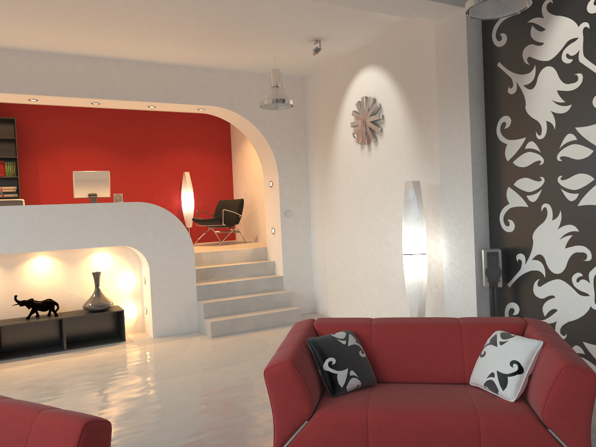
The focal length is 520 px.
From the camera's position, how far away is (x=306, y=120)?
7.66 metres

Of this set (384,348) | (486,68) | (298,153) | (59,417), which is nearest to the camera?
(59,417)

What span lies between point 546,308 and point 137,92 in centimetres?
520

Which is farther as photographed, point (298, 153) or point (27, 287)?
point (298, 153)

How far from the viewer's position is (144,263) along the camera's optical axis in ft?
22.3

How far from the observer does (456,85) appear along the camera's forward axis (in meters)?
4.82

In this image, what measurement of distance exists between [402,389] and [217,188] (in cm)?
746

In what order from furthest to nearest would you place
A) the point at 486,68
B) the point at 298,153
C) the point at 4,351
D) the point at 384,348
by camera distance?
the point at 298,153, the point at 4,351, the point at 486,68, the point at 384,348

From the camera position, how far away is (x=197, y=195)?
9961mm

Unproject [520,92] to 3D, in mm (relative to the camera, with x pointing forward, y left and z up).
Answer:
(4455, -1916, 1133)

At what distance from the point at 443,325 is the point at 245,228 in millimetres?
6710

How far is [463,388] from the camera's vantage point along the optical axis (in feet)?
10.7

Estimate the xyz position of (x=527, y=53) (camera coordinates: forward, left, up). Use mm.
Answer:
(4376, -1942, 1443)

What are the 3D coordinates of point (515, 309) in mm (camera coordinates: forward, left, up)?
(4614, -1943, -773)

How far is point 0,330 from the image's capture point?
614cm

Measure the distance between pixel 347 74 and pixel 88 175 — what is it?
143 inches

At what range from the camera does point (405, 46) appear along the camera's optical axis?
569 cm

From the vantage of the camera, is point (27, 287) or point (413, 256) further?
point (27, 287)

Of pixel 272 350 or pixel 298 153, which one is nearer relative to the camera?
pixel 272 350

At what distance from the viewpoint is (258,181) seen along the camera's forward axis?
30.4 ft

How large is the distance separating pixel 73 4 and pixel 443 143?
368 cm

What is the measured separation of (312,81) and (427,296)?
359 centimetres

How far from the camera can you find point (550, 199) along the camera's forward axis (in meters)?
4.26
